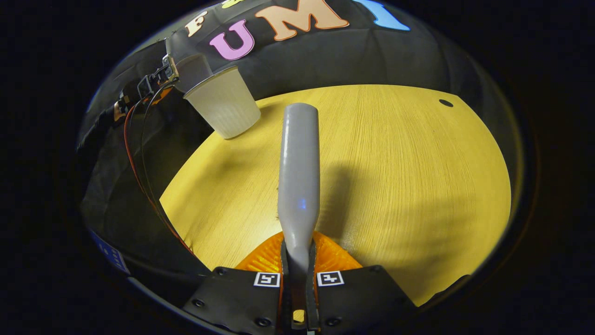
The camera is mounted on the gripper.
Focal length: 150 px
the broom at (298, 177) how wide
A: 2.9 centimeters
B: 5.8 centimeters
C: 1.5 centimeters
A
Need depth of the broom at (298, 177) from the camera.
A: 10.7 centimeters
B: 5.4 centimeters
A
